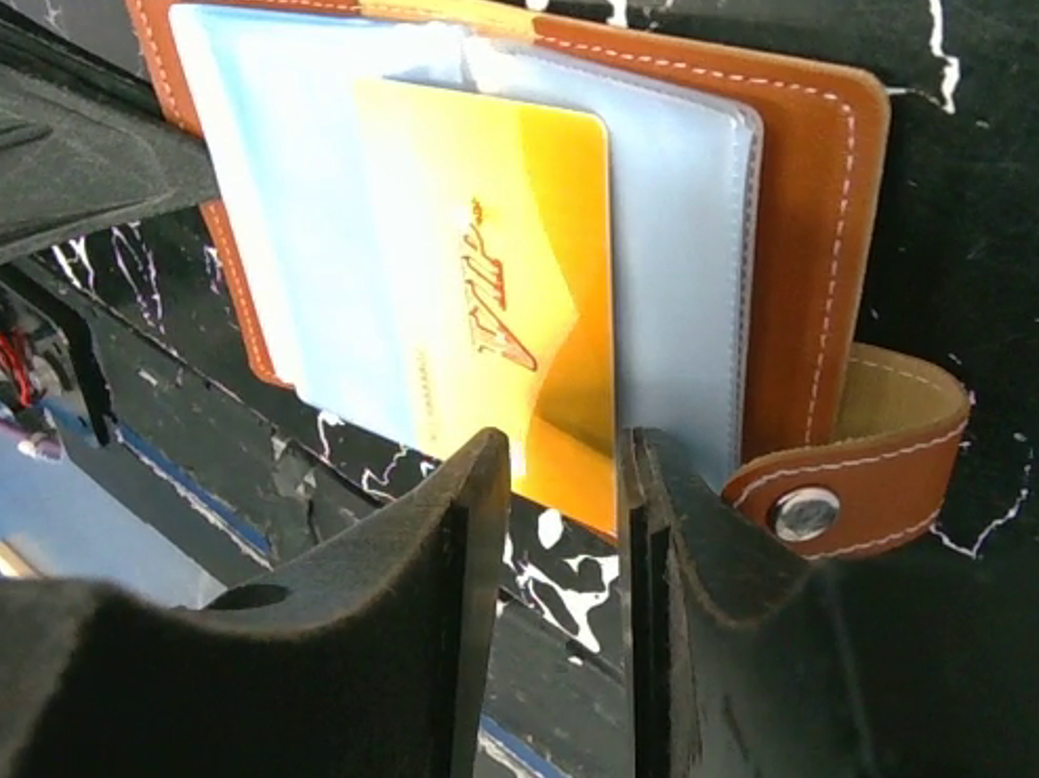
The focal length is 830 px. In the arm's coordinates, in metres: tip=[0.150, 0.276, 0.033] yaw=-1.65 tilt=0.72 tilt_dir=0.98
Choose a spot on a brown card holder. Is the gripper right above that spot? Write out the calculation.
Brown card holder: at (850, 415)
Spot straight below the gripper: (575, 430)
Offset right in the image ≈ 0.047 m
Offset up in the image ≈ 0.020 m
Image right, in the arm's axes = (cos(yaw), sin(yaw)) = (cos(-1.65), sin(-1.65)) = (-0.079, -0.997)
Image up, in the arm's axes = (-sin(yaw), cos(yaw)) = (0.997, -0.079)
Move = offset right × image right + offset up × image up = 0.047 × (-0.079, -0.997) + 0.020 × (0.997, -0.079) = (0.016, -0.048) m
Target = tip + move = (0.150, 0.276) + (0.016, -0.048) = (0.166, 0.228) m
Distance to move = √(0.016² + (-0.048)²) = 0.051 m
Lined up (within 0.02 m)? 0.051 ≥ 0.02, so no
